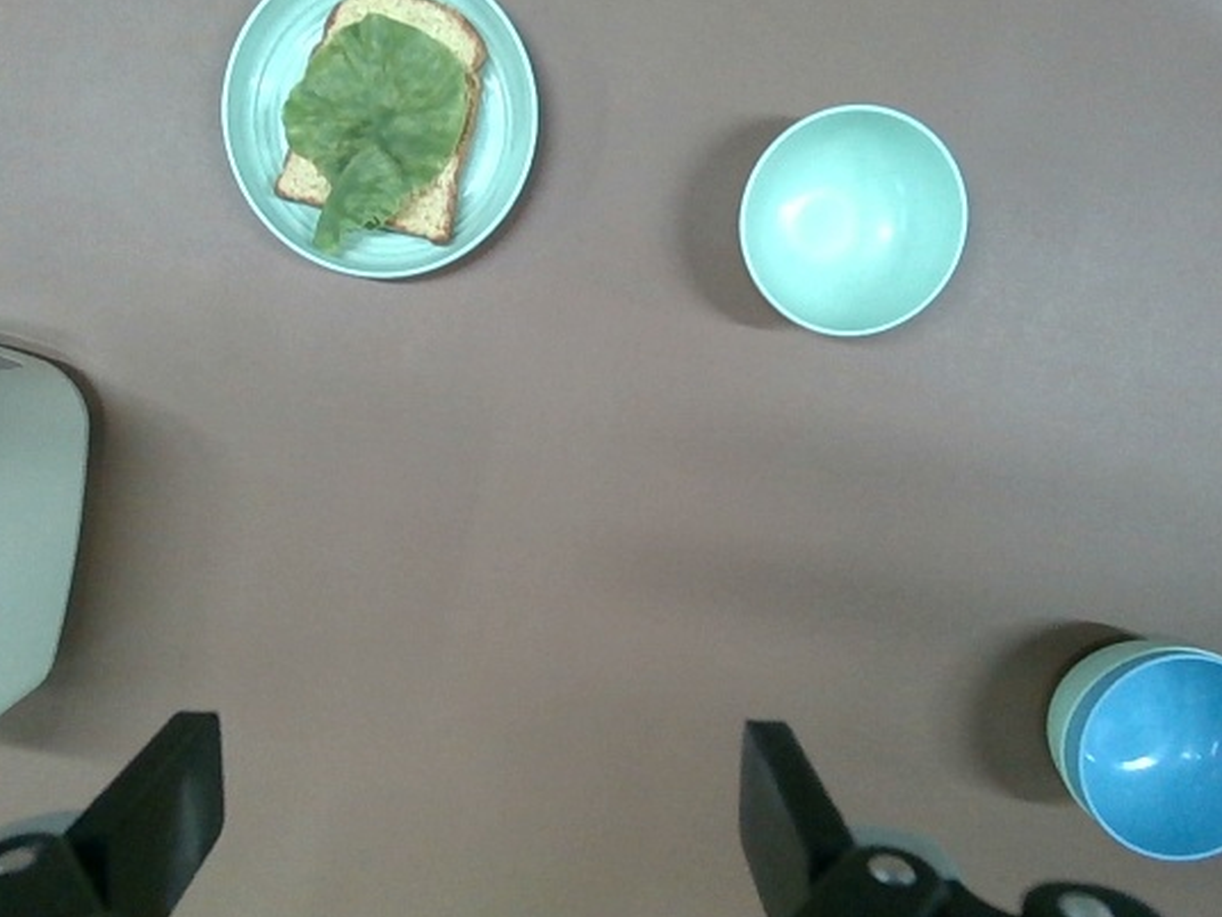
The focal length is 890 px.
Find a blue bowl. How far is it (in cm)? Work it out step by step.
Pixel: (1161, 737)
Endpoints: (1161, 653), (1161, 858)
Apparent span = 858 - 653 = 205 px
Physical span ≈ 13.0 cm
Distance from the camera = focal length × physical span / apparent span = 890 × 13.0 / 205 = 56.4 cm
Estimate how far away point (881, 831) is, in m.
0.639
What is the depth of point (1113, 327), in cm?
58.1
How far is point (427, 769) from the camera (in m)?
0.645
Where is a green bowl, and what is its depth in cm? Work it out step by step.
Pixel: (853, 217)
Endpoints: (854, 106), (854, 334)
Apparent span = 334 - 106 = 228 px
Physical span ≈ 13.5 cm
Distance from the camera = focal length × physical span / apparent span = 890 × 13.5 / 228 = 52.7 cm
